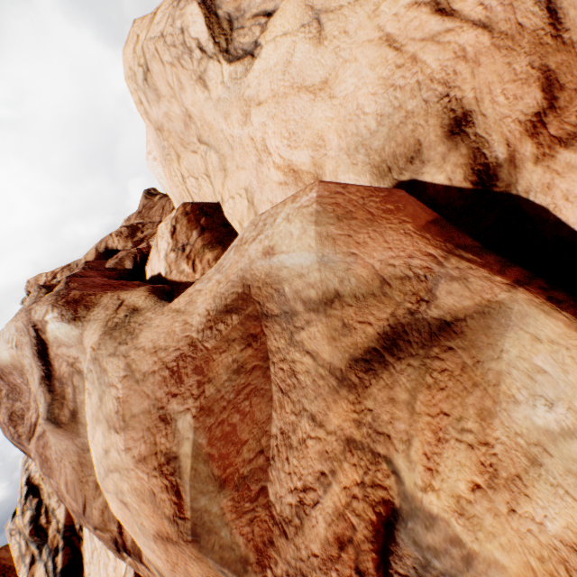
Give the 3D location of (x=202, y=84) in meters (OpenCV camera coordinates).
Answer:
(-2.45, -5.82, 8.22)

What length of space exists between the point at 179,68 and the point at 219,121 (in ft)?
8.31

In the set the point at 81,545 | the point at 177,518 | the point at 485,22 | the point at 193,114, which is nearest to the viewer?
the point at 177,518

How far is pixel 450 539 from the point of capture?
2957 millimetres

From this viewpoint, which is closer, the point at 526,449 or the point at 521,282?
the point at 526,449

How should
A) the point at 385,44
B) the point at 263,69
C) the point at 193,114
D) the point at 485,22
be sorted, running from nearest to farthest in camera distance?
the point at 485,22, the point at 385,44, the point at 263,69, the point at 193,114

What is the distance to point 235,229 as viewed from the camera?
8469 millimetres

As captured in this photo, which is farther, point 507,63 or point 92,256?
point 92,256

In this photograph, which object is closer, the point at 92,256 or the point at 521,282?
the point at 521,282

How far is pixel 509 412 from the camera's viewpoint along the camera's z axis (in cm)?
305

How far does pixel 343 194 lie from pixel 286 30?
18.0 ft

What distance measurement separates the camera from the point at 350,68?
5195 millimetres

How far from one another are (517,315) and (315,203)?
8.74 ft

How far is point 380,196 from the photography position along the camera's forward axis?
3770mm

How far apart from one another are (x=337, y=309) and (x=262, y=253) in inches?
50.6

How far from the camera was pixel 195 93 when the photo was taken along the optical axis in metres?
8.40

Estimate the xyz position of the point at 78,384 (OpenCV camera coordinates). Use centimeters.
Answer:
(-475, 217, 653)

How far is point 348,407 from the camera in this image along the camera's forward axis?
12.0 ft

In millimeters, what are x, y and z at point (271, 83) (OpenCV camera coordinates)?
(-382, -4696, 6605)

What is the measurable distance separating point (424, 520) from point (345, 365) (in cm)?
176

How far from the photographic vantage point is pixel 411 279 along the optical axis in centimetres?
351

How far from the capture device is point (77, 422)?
22.3 ft

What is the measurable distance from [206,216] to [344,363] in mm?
6632
